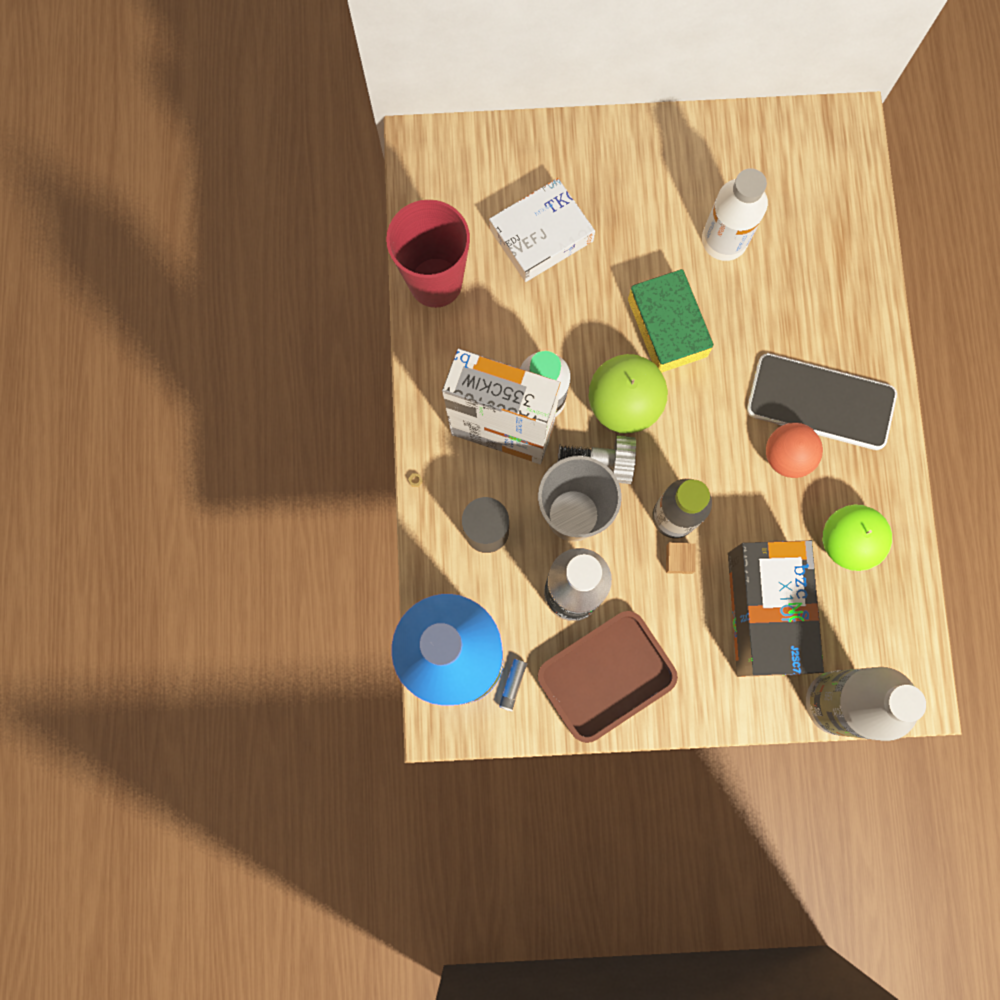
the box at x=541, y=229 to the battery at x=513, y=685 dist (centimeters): 48
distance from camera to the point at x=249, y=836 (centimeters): 164
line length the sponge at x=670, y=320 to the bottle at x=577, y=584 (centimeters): 34
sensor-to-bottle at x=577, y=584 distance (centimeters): 92
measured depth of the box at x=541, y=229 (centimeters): 114
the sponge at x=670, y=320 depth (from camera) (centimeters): 111
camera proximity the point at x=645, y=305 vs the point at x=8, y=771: point at x=645, y=305
